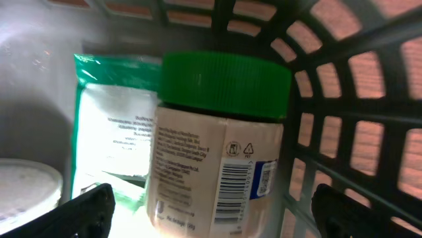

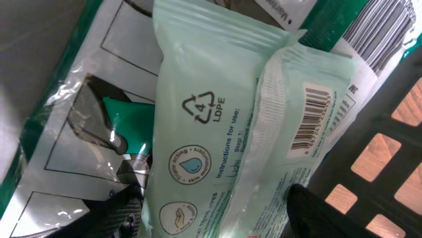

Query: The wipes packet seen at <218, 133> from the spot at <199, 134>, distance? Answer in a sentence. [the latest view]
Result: The wipes packet seen at <218, 133> and the spot at <199, 134> are 0.6 cm apart.
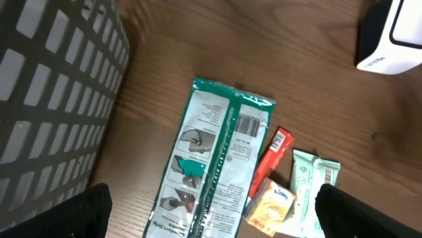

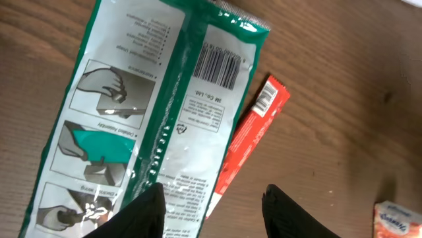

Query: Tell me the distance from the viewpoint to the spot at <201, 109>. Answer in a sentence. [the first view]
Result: The camera depth at the spot at <201, 109> is 8.4 cm.
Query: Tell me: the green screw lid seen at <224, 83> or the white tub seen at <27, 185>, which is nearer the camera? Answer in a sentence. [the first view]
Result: The green screw lid seen at <224, 83> and the white tub seen at <27, 185> differ in depth, and the closer of them is the green screw lid.
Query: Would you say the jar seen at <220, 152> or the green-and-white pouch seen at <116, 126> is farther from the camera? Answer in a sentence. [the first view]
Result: Given the jar seen at <220, 152> and the green-and-white pouch seen at <116, 126>, the farther one from the lens is the green-and-white pouch.
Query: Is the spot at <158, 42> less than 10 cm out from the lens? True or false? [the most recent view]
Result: false
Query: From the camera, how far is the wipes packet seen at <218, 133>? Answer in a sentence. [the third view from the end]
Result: Judging by eye, the wipes packet seen at <218, 133> is 7.0 cm from the camera.
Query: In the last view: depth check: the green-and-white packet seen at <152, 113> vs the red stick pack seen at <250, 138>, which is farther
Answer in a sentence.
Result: Looking at the green-and-white packet seen at <152, 113> and the red stick pack seen at <250, 138>, the one further back is the red stick pack.
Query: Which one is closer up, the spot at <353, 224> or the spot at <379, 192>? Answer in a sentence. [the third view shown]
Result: Out of the spot at <353, 224> and the spot at <379, 192>, closest to the camera is the spot at <353, 224>.
